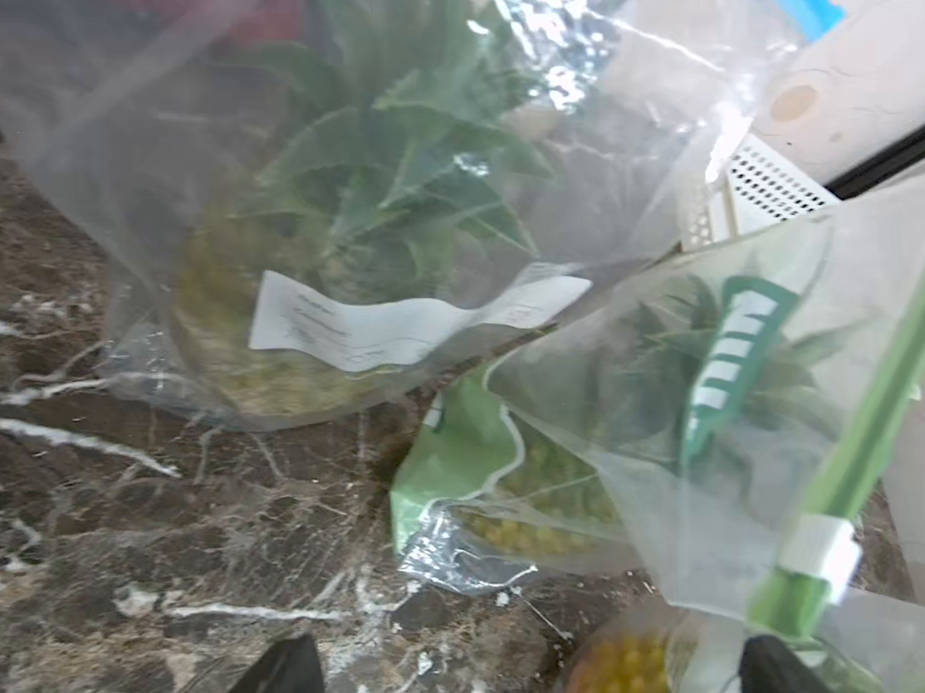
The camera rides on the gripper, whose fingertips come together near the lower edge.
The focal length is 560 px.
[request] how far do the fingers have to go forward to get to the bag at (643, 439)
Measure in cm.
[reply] 8.7
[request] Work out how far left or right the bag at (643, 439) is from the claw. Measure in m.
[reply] 0.039 to the right
